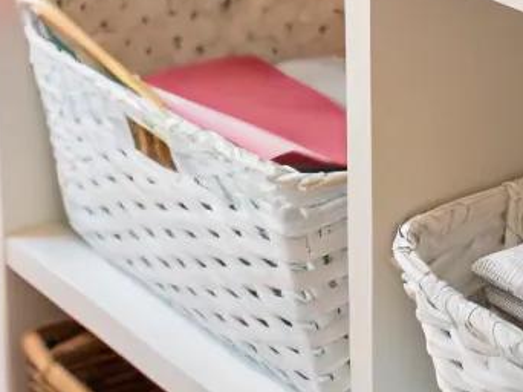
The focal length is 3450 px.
(1) What's the distance to the white woven basket at (x=210, y=182) from the camera position?
Options: 3.5 ft | 7.3 ft | 1.6 ft | 15.5 ft
Solution: 7.3 ft
(2) Tell me which of the spot at (x=32, y=138) and the spot at (x=378, y=273) is more distant from the lens.
Options: the spot at (x=378, y=273) | the spot at (x=32, y=138)
Solution: the spot at (x=32, y=138)
(3) Find out if the pink folder at (x=257, y=109) is farther than 10 ft from the camera
Options: Yes | No
Solution: No
(4) Less than 4 ft from the camera: is that where the spot at (x=321, y=244) is?
Options: Yes | No
Solution: No
